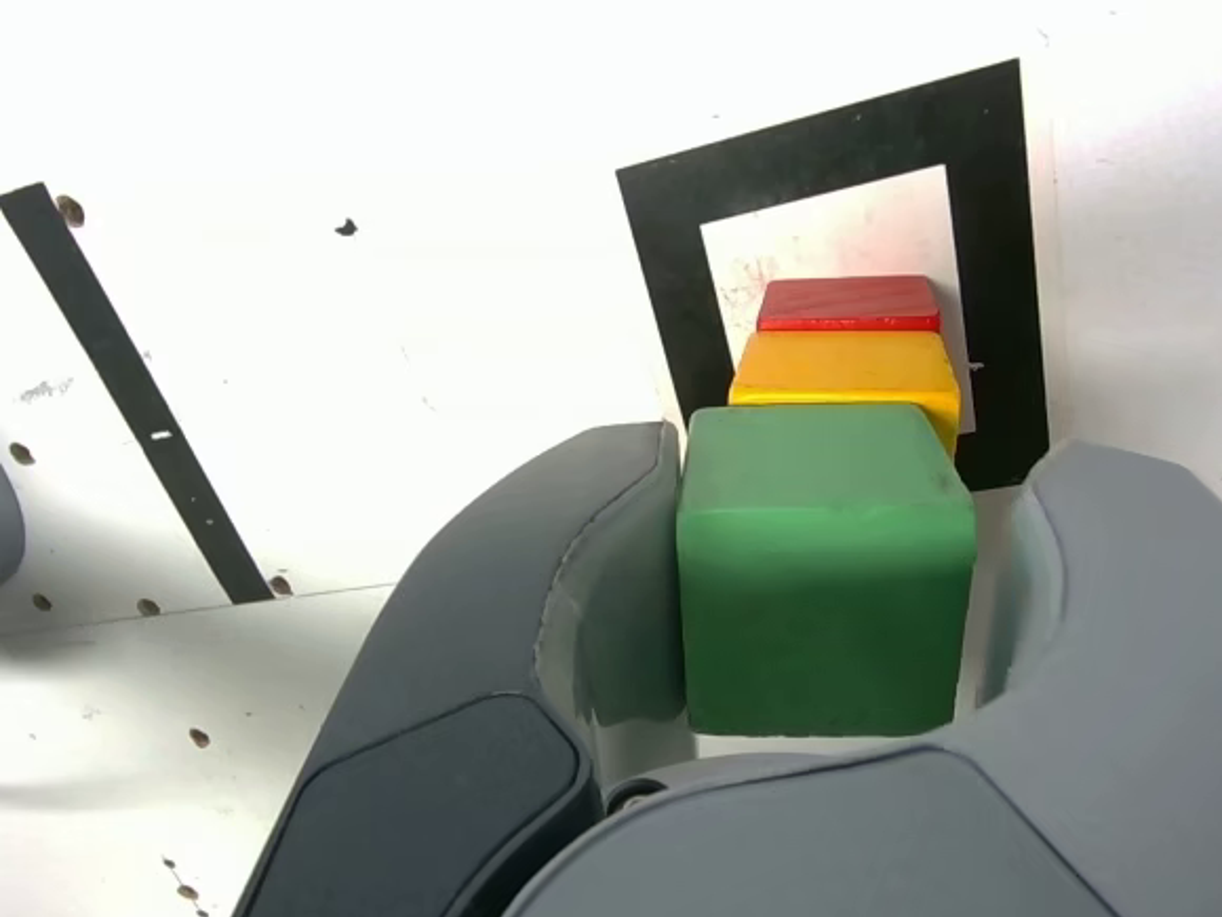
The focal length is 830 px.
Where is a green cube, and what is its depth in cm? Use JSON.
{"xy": [820, 570], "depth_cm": 10.7}
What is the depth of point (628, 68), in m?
0.200
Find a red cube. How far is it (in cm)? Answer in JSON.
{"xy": [852, 306], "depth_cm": 18.6}
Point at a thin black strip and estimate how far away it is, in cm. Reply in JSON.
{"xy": [127, 380], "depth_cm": 27.1}
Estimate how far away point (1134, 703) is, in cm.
6.3
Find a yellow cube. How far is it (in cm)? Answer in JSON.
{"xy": [843, 376], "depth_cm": 15.2}
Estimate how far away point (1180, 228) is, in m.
0.193
